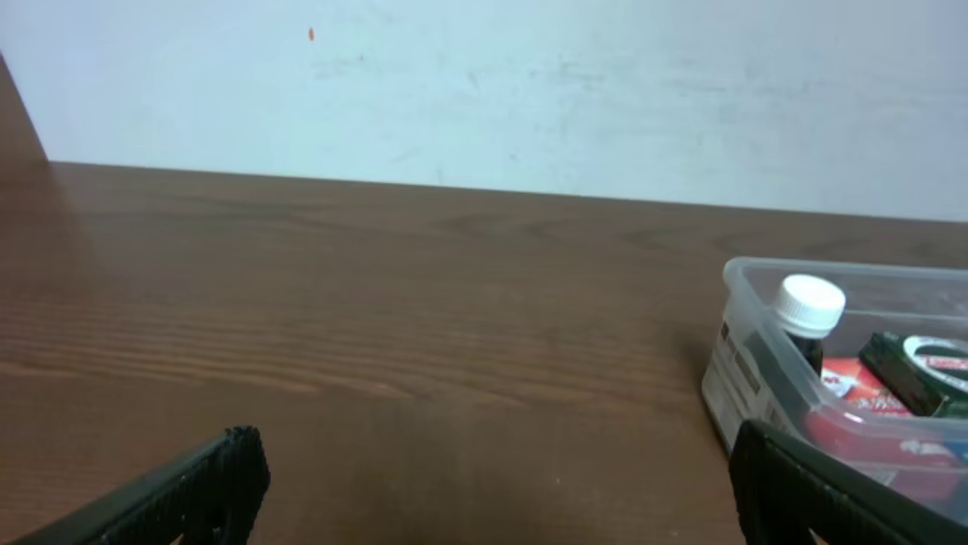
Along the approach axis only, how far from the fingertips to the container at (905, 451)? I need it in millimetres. Estimated 86 millimetres.
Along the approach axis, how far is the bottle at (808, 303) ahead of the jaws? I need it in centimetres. Looks like 14.1 centimetres.
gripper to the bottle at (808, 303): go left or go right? Pretty sure it's right.
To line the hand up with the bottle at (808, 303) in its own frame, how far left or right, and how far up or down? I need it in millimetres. The sideways and vertical offset from the gripper's axis to the bottle at (808, 303) is 161 millimetres to the right and 48 millimetres down.
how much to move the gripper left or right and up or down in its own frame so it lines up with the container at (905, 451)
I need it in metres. Move the gripper 0.183 metres to the right and 0.091 metres down.
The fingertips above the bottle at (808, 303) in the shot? No.
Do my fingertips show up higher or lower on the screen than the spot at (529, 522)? In the shot, the fingertips appear higher than the spot at (529, 522).
